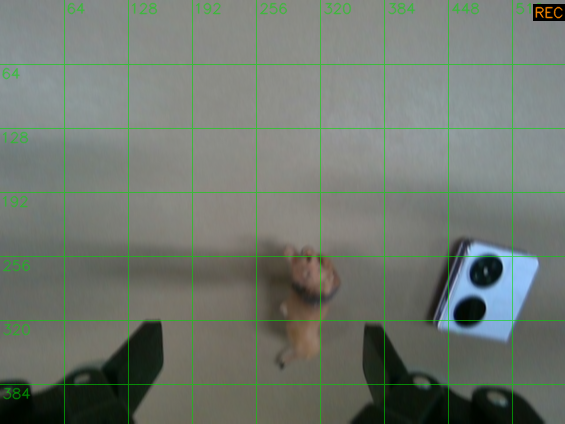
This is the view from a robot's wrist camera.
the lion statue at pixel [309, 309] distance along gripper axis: 7.6 centimeters
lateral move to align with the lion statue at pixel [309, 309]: right by 2.7 centimeters
